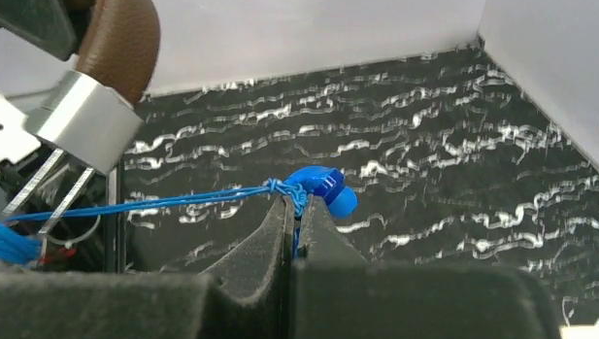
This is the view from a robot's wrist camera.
**Question:** For the surface at (243, 28) and the surface at (518, 152), whose distance to the camera is larger? Tell me briefly.
**Answer:** My answer is the surface at (243, 28).

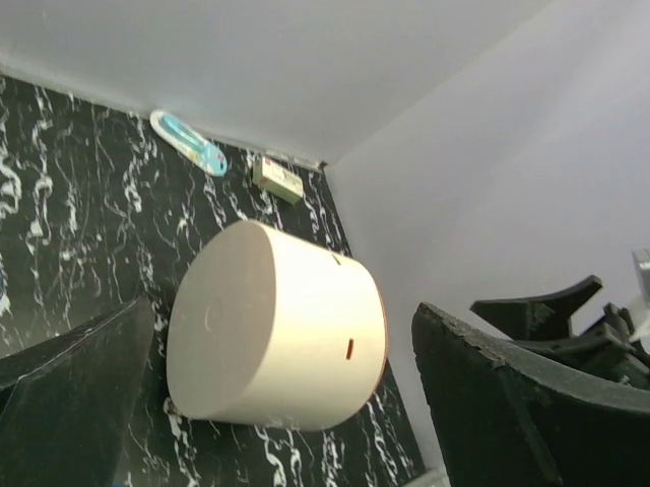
**Question:** For the surface at (311, 279) and the surface at (536, 232), whose distance to the camera is larger? Tell me briefly.
**Answer:** My answer is the surface at (536, 232).

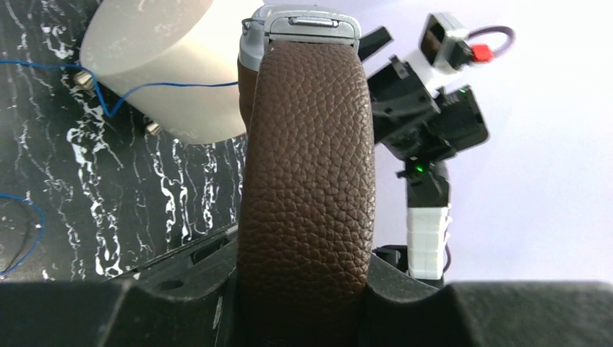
**Question:** For the surface at (512, 61) and the surface at (285, 267), whose distance to the camera is larger? Tell me briefly.
**Answer:** My answer is the surface at (512, 61).

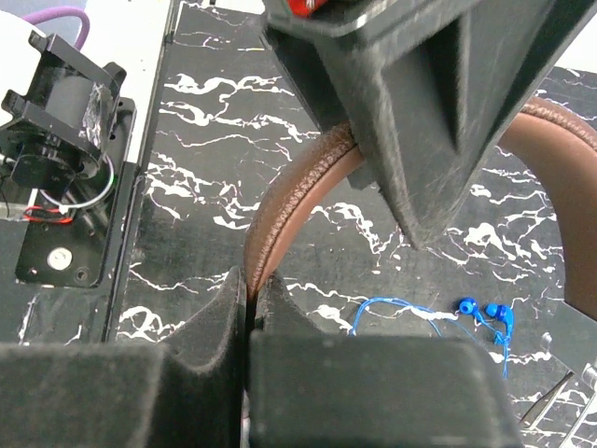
**Question:** For the surface at (308, 408) and the surface at (76, 218), whose distance to the camera is larger? Tell me briefly.
**Answer:** My answer is the surface at (76, 218).

